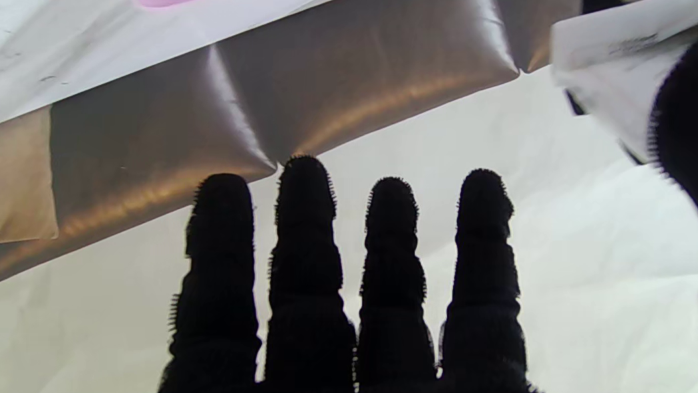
The distance from the camera to the spot at pixel <321, 128> is 0.491 metres.
The spot at pixel <483, 270> has a depth from the camera of 0.111 metres.
By my estimate, the spot at pixel <534, 314> is 0.545 metres from the camera.
Measured in 3D, the distance from the spot at pixel <581, 159> to the spot at pixel <302, 74> is 0.444 metres.
The estimated distance from the spot at pixel <483, 270> to the spot at pixel <534, 314> is 0.522 metres.
The camera is separated from the spot at pixel <157, 205> by 0.475 metres.
From the viewpoint of this photo, the spot at pixel <326, 7> is 0.484 metres away.
The camera is separated from the spot at pixel <581, 159> by 0.546 metres.
